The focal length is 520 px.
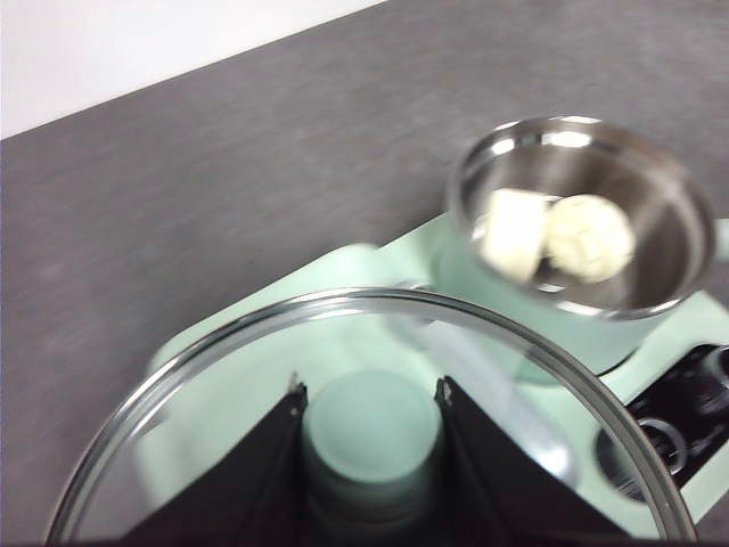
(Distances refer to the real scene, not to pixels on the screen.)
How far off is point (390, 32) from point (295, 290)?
46.8 centimetres

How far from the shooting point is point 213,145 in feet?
1.77

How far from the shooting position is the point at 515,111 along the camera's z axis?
1.915ft

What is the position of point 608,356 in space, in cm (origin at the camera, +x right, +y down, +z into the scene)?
(14.2, 4.9, 31.2)

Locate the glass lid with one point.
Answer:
(228, 400)

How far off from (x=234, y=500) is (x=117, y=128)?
0.56 meters

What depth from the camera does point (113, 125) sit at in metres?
0.55

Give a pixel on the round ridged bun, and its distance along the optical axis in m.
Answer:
(589, 236), 0.319 m

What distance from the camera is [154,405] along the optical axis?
0.15m

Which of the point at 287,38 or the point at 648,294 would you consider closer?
the point at 648,294

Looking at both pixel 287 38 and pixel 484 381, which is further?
pixel 287 38

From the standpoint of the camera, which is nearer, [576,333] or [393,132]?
[576,333]

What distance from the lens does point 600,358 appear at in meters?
0.31

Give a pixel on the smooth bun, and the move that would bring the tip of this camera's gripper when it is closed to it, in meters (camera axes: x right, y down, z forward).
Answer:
(512, 233), offset (0.083, -0.051, 0.176)

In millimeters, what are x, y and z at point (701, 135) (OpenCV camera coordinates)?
(357, -151, 565)

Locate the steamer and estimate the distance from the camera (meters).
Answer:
(638, 299), 0.336 meters

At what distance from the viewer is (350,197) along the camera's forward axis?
0.50m

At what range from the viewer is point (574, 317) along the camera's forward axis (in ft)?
0.90

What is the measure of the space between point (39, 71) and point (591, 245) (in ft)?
1.75

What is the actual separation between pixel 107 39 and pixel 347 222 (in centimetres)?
31.5

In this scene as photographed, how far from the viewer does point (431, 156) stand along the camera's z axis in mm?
539
